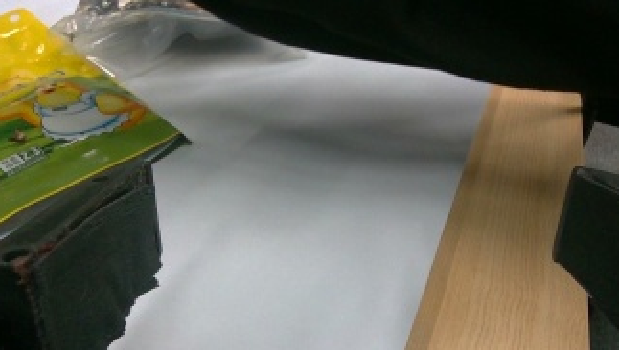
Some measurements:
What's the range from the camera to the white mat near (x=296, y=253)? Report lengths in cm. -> Estimated at 19.2 cm.
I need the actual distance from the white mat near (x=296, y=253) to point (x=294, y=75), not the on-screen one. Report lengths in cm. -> 16.7 cm or so.
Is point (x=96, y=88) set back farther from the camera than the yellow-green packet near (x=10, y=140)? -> Yep.
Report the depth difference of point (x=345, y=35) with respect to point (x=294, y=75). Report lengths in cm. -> Approximately -12.5 cm.
